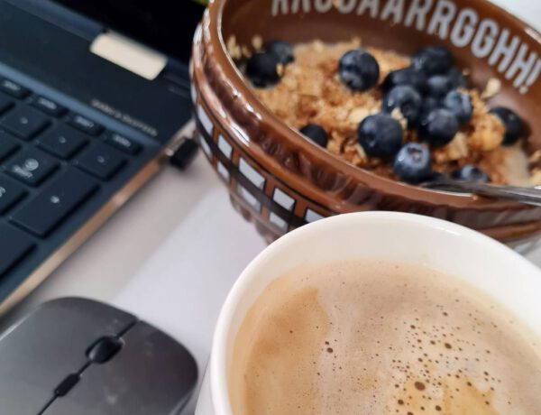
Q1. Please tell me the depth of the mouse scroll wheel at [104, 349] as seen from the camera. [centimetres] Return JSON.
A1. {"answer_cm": 28.0}

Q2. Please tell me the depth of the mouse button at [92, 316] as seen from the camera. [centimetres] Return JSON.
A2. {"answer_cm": 28.7}

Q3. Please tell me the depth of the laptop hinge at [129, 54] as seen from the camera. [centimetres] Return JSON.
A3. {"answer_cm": 37.8}

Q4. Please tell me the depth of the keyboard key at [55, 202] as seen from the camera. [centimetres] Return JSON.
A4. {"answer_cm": 30.9}

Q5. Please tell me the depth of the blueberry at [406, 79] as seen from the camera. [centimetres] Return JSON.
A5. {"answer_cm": 31.4}

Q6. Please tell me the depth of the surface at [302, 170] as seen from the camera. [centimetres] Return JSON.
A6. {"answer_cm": 26.5}

